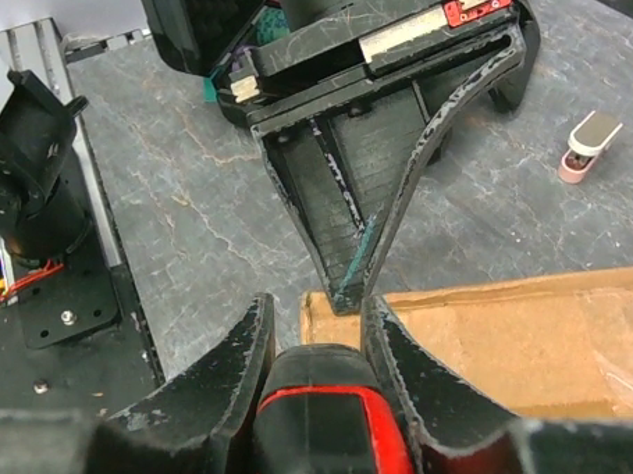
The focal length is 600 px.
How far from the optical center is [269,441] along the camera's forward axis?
0.076 m

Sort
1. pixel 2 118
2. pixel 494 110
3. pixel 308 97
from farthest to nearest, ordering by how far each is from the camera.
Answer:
pixel 494 110, pixel 2 118, pixel 308 97

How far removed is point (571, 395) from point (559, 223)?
29.8cm

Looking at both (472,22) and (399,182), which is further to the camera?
(399,182)

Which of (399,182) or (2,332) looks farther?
(2,332)

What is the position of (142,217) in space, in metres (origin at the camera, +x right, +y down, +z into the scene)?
(-0.148, -0.016, 0.515)

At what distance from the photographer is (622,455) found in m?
0.033

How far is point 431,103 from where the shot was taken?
216 millimetres

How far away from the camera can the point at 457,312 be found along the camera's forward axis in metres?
0.238

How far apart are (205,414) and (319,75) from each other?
0.160 m

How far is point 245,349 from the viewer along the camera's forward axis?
0.105 metres

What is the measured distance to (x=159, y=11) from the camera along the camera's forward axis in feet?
1.547

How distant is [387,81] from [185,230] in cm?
33.1

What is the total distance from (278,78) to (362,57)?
3.1 cm

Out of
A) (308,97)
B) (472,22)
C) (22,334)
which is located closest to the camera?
(472,22)

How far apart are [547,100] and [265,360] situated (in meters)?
0.533

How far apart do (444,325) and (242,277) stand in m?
0.264

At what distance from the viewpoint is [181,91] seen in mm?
602

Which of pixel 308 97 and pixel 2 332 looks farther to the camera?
pixel 2 332

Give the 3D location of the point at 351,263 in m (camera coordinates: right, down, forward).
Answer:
(0.014, 0.010, 0.235)

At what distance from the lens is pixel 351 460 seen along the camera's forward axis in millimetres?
71

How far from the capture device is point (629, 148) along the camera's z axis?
0.525 meters

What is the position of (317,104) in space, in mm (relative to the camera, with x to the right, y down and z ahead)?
(1, -47, 213)
